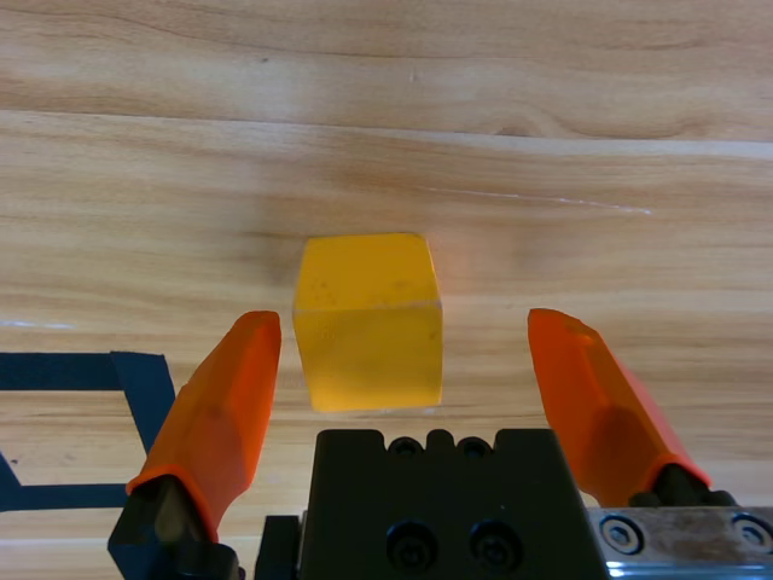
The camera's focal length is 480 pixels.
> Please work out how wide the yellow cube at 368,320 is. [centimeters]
3.8 centimeters
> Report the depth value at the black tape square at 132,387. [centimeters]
18.7 centimeters
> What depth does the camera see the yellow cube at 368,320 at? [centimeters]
12.2 centimeters
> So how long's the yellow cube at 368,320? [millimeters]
54 millimeters
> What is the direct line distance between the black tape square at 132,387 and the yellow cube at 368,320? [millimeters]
120 millimeters
